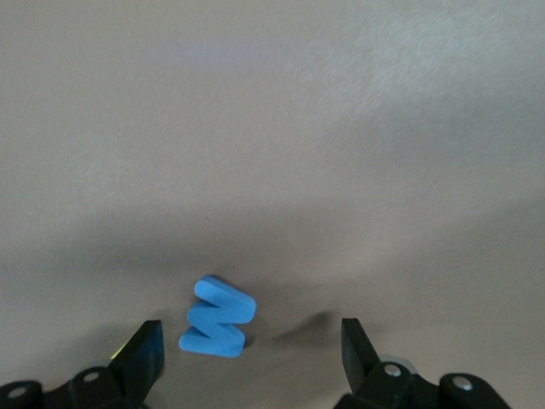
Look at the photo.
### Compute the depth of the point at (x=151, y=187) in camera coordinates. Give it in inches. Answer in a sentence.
The depth of the point at (x=151, y=187) is 6.3 inches.

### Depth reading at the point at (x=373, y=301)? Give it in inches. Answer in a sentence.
The depth of the point at (x=373, y=301) is 6.5 inches.

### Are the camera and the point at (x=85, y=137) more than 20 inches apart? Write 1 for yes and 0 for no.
0

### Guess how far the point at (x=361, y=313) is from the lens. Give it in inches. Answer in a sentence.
From the lens, the point at (x=361, y=313) is about 6.5 inches away.

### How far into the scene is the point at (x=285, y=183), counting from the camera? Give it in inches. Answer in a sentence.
Relative to the camera, the point at (x=285, y=183) sits at a depth of 6.2 inches.

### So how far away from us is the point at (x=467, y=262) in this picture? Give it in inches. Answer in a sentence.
The depth at the point at (x=467, y=262) is 6.3 inches.

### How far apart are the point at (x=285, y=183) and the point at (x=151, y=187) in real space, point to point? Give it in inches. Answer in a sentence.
The estimated distance from the point at (x=151, y=187) to the point at (x=285, y=183) is 2.6 inches.

